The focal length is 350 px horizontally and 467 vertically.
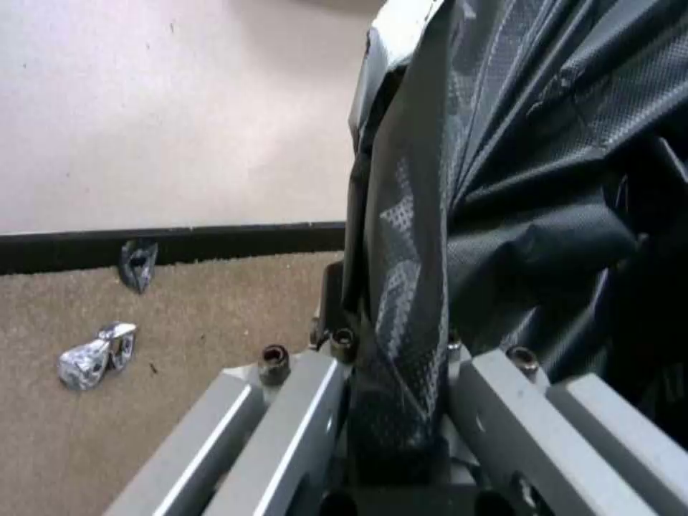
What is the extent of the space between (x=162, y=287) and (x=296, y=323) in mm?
217

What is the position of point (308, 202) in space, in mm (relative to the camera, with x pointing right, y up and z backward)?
(-60, 76, -603)

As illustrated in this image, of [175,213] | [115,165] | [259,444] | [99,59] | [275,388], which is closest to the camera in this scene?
[259,444]

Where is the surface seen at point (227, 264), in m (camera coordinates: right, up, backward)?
(-0.203, -0.004, -0.612)

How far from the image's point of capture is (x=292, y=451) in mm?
71

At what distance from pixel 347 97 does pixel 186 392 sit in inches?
15.10

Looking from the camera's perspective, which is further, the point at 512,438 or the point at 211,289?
the point at 211,289

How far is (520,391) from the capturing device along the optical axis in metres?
0.080

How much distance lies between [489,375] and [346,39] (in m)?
0.430

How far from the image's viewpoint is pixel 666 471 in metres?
0.064

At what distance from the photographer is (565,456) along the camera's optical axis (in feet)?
0.215

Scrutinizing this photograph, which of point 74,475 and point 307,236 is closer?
point 74,475

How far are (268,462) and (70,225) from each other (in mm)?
559

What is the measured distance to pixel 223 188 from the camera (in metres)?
0.531

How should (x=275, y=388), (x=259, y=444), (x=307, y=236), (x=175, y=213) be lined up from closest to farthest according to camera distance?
(x=259, y=444), (x=275, y=388), (x=175, y=213), (x=307, y=236)

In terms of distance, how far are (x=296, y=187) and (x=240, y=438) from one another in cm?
50.8

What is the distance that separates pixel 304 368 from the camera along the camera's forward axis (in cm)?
9.1

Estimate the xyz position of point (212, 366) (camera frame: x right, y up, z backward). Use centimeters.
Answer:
(-19.2, -11.5, -51.2)

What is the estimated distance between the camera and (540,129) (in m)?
0.139

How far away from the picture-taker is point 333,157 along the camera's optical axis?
1.828 feet

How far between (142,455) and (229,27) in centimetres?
39.9

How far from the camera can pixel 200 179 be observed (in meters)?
0.508

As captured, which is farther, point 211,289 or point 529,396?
point 211,289
